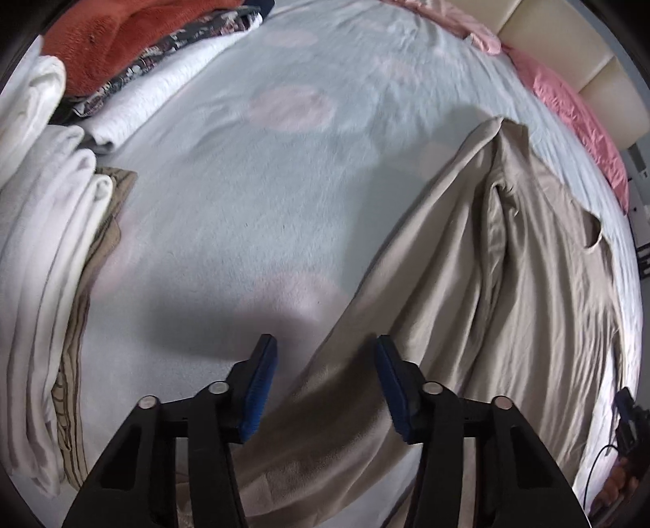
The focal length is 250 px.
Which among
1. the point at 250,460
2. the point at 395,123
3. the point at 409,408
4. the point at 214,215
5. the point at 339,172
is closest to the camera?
the point at 409,408

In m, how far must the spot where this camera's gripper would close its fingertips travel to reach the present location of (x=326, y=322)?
0.013

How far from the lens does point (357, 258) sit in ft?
0.501

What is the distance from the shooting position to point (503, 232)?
0.157 m

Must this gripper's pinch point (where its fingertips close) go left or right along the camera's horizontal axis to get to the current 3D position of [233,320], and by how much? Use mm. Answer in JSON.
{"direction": "left", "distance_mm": 52}

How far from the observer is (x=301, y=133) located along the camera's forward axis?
176 mm

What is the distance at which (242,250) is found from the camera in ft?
0.473

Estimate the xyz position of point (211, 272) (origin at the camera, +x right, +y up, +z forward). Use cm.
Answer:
(-6.8, 0.2, 13.8)

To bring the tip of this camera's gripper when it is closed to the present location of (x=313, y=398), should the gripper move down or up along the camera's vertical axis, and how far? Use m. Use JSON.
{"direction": "down", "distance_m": 0.034}

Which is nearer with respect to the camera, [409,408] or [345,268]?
[409,408]

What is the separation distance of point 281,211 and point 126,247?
0.377 ft

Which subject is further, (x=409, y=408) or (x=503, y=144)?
(x=503, y=144)

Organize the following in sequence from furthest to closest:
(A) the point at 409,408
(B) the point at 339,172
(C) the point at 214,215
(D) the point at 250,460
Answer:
(B) the point at 339,172 > (C) the point at 214,215 > (D) the point at 250,460 > (A) the point at 409,408

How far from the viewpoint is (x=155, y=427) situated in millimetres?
53

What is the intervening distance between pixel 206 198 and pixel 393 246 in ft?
0.426

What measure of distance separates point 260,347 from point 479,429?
96 mm

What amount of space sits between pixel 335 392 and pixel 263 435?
50mm

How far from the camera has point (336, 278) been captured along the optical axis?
0.148 m

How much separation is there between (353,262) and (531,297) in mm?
167

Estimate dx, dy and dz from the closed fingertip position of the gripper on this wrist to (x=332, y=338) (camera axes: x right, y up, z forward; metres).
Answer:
(0.005, 0.000, 0.007)

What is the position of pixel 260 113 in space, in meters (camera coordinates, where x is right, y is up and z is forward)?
(-0.056, 0.140, 0.179)

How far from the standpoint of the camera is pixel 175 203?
14.6cm

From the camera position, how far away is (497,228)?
0.514 ft

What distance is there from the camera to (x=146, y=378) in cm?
11.5

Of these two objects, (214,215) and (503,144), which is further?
(503,144)

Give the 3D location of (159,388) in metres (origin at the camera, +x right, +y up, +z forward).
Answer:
(-0.100, -0.068, 0.115)

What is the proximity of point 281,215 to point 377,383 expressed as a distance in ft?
0.384
